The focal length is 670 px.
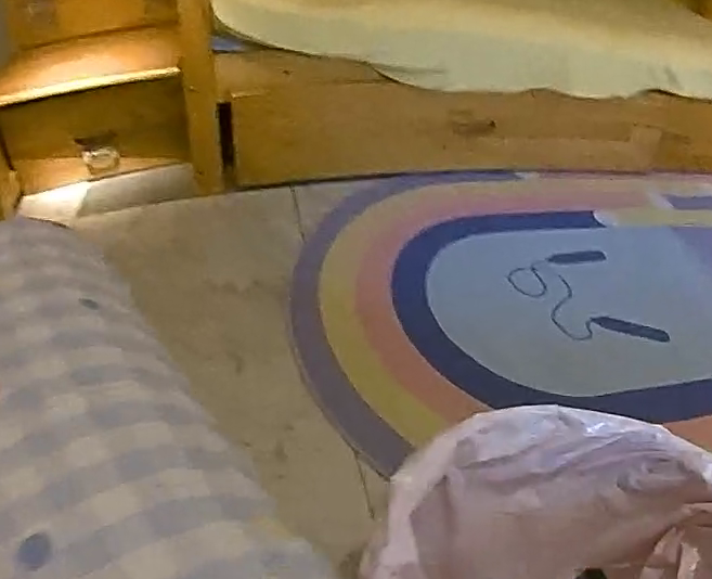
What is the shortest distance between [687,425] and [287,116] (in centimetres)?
87.6

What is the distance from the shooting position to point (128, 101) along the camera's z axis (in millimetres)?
1299

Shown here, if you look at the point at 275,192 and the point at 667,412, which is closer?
the point at 667,412

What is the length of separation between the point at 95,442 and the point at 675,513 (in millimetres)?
398

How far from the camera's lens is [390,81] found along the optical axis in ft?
4.018

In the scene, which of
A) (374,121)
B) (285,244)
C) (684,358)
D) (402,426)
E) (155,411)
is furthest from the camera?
(374,121)

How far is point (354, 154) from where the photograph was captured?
130.1 centimetres

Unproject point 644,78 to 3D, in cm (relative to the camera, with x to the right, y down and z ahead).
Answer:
(58.6, -47.4, 127.9)

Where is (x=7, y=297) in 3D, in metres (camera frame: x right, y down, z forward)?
(-0.184, -0.004, 0.320)

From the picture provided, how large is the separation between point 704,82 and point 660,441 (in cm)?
118.2

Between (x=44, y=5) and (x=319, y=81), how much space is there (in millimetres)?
711

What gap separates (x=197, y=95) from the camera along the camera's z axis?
1190 millimetres

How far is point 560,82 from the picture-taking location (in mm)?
1266

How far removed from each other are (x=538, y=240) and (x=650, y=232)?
0.817 feet

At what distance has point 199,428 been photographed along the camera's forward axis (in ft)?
0.887

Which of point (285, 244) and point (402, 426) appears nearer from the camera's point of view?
point (402, 426)

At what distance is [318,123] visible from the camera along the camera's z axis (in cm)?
125.1

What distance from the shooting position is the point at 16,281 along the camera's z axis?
1.090 feet

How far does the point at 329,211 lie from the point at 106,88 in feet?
1.791

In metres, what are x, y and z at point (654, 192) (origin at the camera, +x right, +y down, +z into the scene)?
(0.639, -0.236, 1.355)

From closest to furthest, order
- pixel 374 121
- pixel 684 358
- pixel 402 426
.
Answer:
pixel 402 426
pixel 684 358
pixel 374 121

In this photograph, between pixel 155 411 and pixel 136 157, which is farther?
pixel 136 157

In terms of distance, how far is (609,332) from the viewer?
3.133 feet
